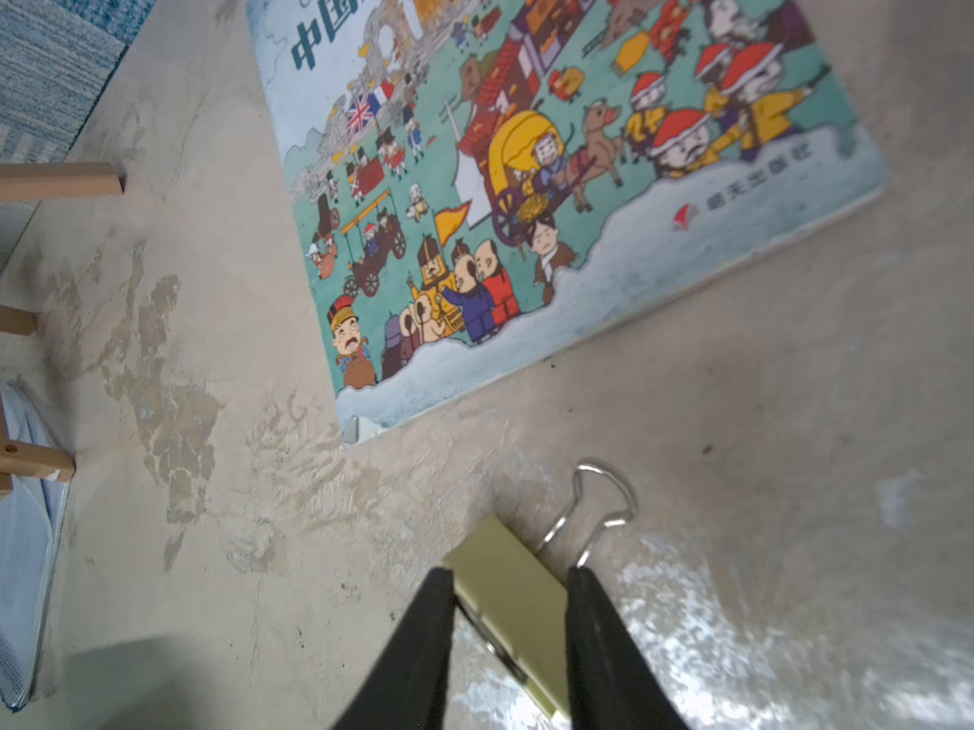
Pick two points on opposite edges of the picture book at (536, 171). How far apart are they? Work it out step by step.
Actual size ≈ 20.8 cm
Edge pixels: (296, 222), (850, 106)
Apparent size = √((850 - 296)² + (222 - 106)²) = 566 px
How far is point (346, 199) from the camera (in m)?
0.18
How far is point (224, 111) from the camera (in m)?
0.24
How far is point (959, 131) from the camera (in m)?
0.09
